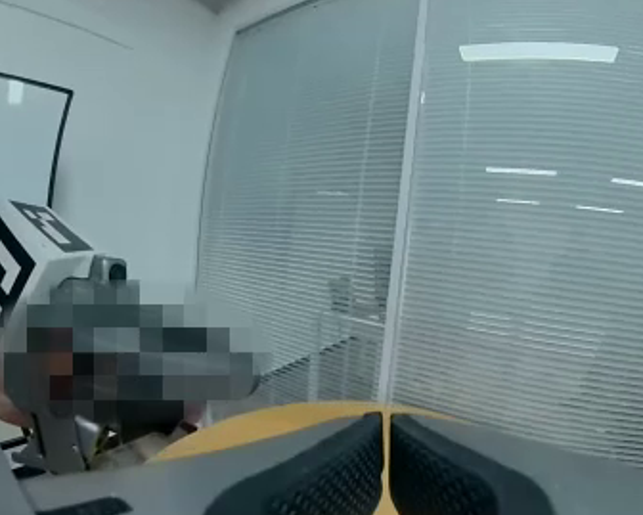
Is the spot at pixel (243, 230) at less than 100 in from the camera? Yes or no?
yes
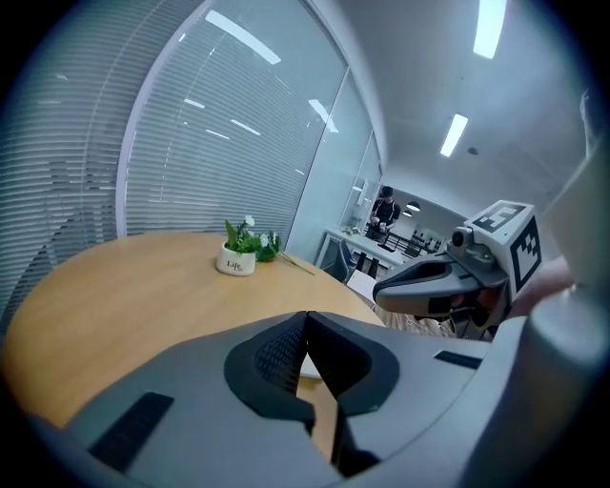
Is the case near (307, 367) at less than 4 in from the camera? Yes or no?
no
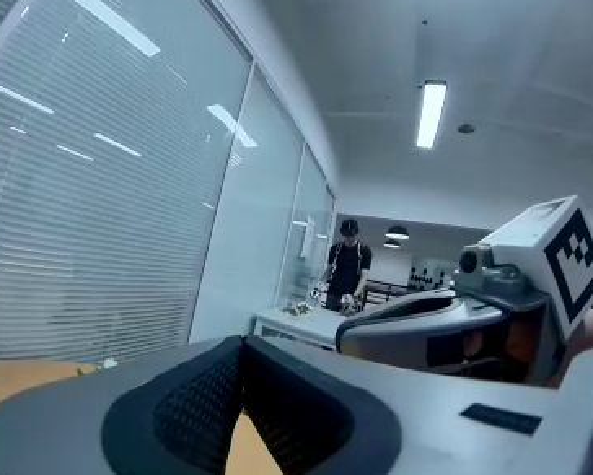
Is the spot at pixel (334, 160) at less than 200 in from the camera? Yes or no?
yes
